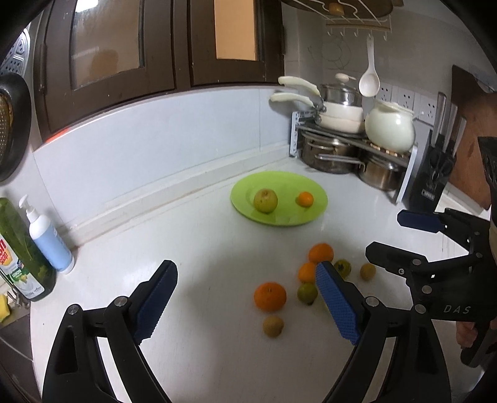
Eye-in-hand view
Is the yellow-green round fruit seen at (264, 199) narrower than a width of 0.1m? Yep.
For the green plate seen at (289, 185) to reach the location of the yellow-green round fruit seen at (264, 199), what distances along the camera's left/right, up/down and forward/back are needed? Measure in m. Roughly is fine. 0.07m left; 0.04m down; 0.12m back.
